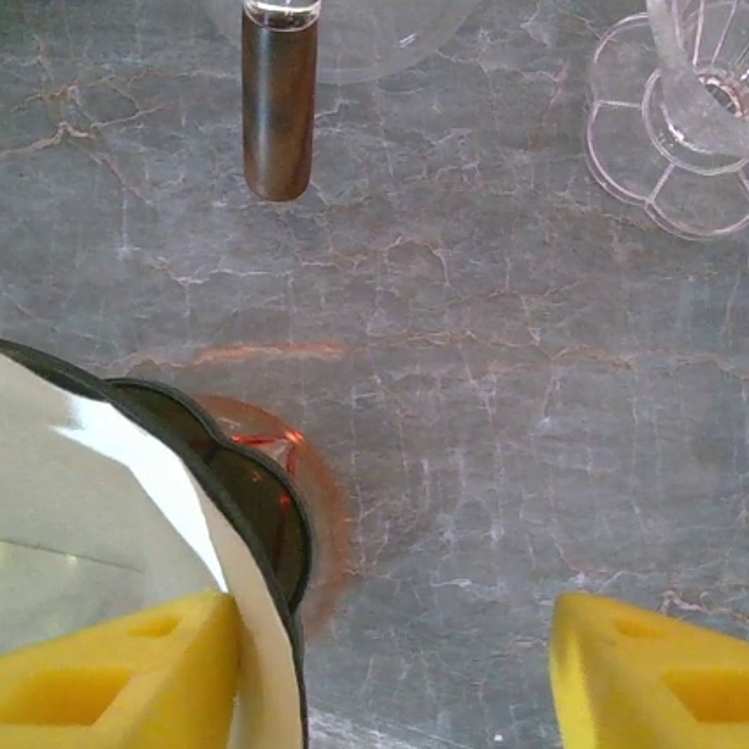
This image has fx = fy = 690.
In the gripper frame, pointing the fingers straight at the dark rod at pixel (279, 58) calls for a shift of 32 mm to the left and 67 mm up.
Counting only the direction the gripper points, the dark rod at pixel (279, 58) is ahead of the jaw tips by 135 mm.
